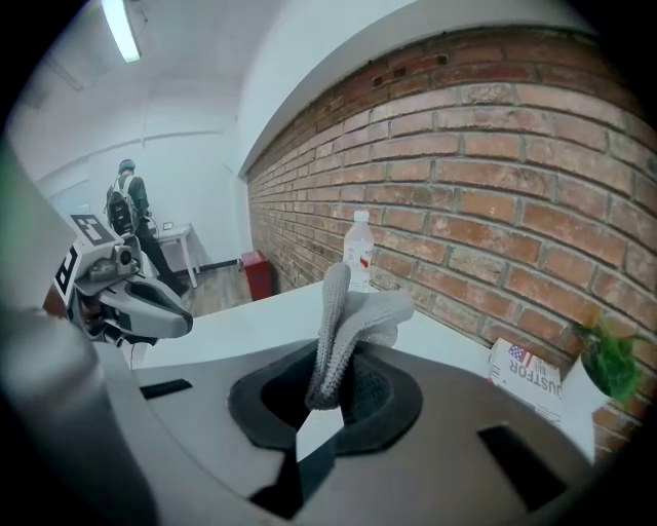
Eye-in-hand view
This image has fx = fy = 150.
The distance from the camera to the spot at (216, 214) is 81 in.
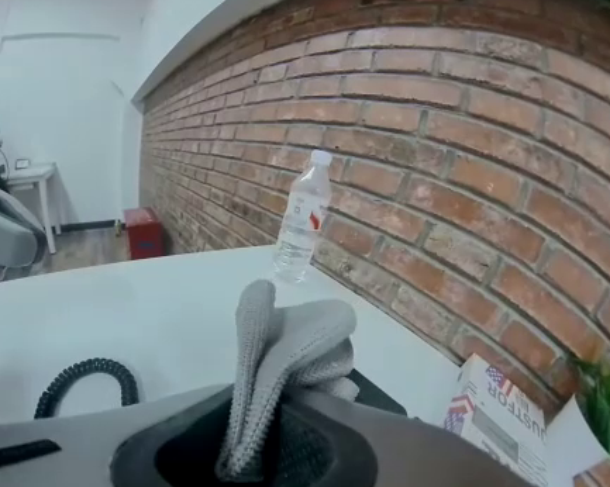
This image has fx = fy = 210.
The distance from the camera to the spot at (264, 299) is 5 in.
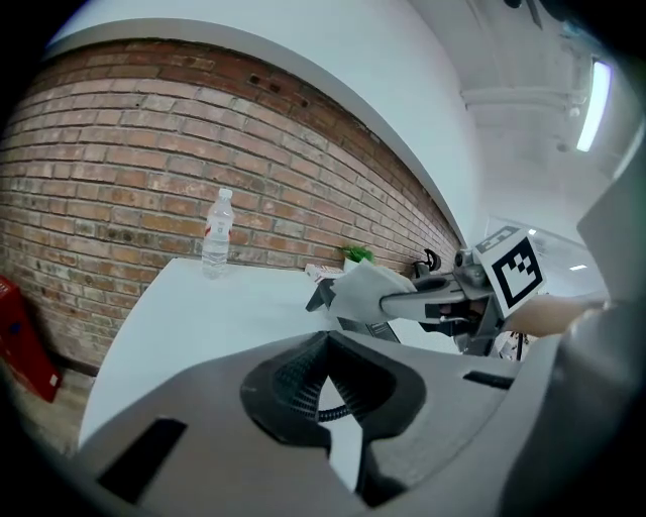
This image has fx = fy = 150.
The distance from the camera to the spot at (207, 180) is 14 in.
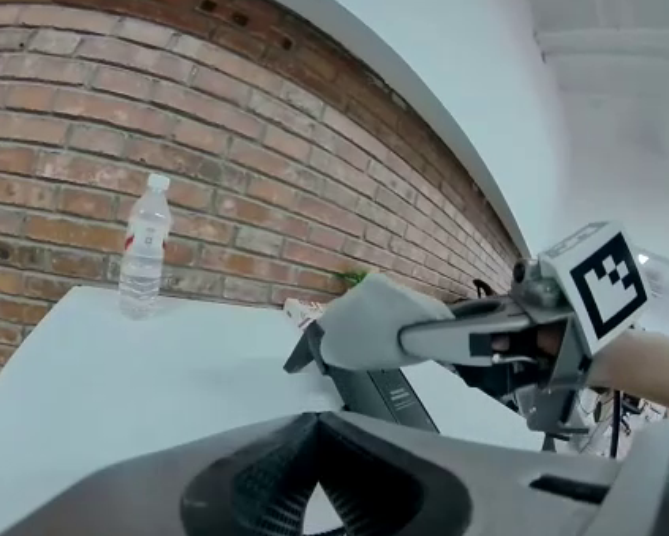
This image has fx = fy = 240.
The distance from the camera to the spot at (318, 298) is 27 in.
